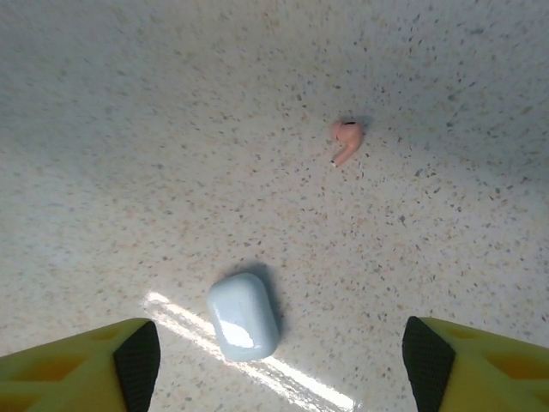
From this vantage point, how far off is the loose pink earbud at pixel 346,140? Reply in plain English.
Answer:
The distance from the camera to the loose pink earbud at pixel 346,140 is 22.3cm.
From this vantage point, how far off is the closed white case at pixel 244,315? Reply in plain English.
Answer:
The distance from the camera to the closed white case at pixel 244,315 is 22.8cm.
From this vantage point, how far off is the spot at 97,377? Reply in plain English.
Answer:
The distance from the camera to the spot at 97,377 is 6.3cm.
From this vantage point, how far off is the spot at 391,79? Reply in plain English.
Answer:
The distance from the camera to the spot at 391,79 is 22.6cm.
